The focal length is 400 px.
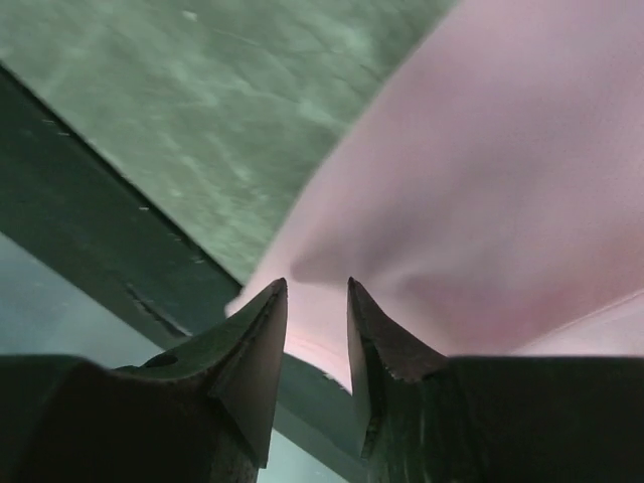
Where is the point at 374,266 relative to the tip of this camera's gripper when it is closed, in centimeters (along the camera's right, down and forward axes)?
(2.3, -0.8, 0.4)

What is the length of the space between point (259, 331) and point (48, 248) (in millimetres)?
200

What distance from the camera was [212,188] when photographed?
15.2 centimetres

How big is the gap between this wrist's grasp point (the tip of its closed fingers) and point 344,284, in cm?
2.1

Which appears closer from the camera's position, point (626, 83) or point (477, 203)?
point (626, 83)

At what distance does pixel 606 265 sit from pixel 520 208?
0.107 feet

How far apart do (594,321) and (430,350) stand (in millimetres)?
88

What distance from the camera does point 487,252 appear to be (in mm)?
129

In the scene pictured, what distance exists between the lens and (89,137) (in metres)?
0.155

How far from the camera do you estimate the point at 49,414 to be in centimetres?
3.1

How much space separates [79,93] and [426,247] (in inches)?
5.28

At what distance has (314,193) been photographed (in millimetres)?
136

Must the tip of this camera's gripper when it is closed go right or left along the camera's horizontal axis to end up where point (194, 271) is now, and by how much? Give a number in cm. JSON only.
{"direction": "left", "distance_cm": 6.2}

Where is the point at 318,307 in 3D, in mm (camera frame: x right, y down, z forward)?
(-5, 32, 186)

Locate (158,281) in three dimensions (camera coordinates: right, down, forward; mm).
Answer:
(-93, 23, 213)

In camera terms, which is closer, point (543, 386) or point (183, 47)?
point (543, 386)

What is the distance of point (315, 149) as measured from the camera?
0.123 metres

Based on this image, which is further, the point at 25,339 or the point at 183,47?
the point at 25,339

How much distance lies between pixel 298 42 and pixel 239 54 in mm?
19

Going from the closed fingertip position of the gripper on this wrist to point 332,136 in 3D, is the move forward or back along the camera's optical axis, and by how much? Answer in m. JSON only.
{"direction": "back", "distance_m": 0.031}

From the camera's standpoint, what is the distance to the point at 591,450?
29 mm

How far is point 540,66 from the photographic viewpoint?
87 millimetres

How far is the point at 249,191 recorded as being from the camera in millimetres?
146

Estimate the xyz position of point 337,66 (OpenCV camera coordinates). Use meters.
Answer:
(0.002, -0.045, 0.103)

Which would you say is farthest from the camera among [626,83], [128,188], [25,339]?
[25,339]

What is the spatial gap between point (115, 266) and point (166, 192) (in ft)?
0.265

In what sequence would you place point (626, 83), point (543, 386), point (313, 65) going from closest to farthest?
point (543, 386) < point (626, 83) < point (313, 65)
